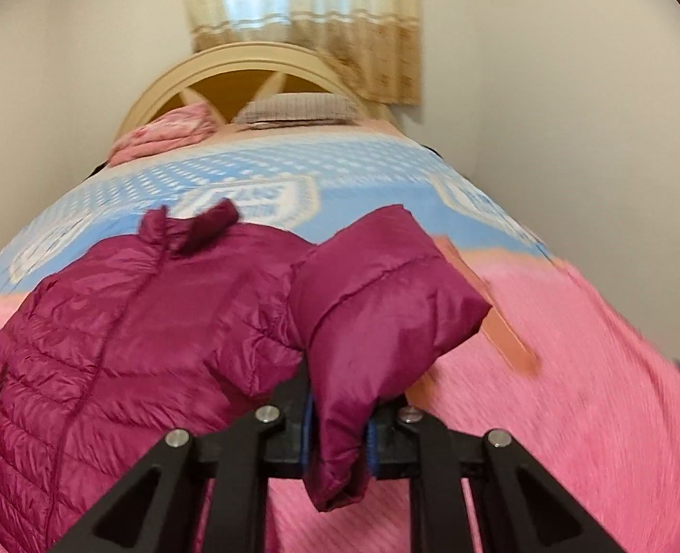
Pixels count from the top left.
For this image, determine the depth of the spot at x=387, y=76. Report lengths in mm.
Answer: 1405 millimetres
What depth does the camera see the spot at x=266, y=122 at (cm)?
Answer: 126.5 centimetres
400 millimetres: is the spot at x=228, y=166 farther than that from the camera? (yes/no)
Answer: yes
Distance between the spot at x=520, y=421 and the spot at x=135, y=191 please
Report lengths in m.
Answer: 0.967 metres
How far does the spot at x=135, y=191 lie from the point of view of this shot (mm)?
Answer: 688 millimetres
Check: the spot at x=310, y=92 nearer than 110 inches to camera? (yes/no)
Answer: yes
